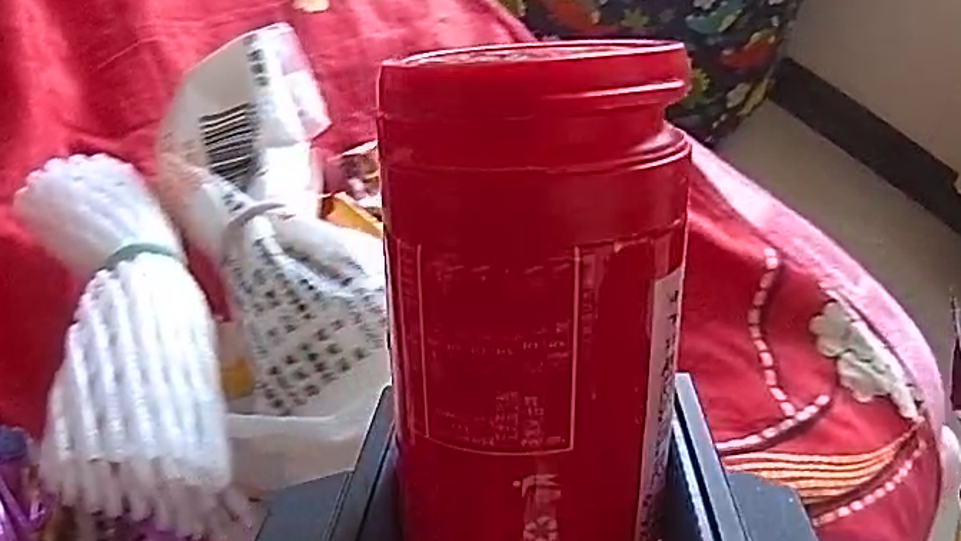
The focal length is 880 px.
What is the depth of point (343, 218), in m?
0.320
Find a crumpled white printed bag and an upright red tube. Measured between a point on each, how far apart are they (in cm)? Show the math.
Crumpled white printed bag: pixel (270, 284), depth ≈ 22.0 cm
Upright red tube: pixel (535, 384), depth ≈ 8.5 cm
Gap across the image ≈ 6.6 cm
Depth gap = 22.0 - 8.5 = 13.5 cm
Total distance = sqrt(gap across the image^2 + depth gap^2) = sqrt(6.6^2 + 13.5^2) = 15.0 cm
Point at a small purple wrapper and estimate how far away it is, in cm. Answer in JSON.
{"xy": [2, 513], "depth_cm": 17.9}
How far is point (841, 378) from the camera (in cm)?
37.1
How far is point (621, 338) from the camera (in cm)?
8.7
